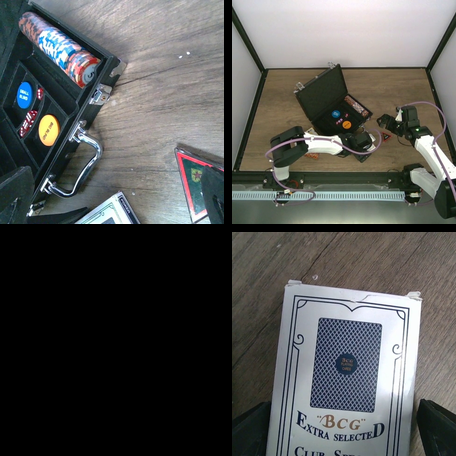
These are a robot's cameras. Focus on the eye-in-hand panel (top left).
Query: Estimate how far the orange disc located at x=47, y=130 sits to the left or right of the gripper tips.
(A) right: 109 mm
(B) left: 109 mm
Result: B
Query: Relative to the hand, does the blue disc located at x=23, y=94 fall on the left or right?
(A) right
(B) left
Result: B
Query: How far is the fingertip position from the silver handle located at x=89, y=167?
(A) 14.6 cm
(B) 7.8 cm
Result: A
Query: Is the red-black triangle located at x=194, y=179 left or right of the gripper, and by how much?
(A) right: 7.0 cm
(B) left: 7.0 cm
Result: A
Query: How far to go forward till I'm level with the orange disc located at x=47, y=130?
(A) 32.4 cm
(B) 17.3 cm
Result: B
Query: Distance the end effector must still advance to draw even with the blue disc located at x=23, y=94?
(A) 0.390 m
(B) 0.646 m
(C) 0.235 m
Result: C
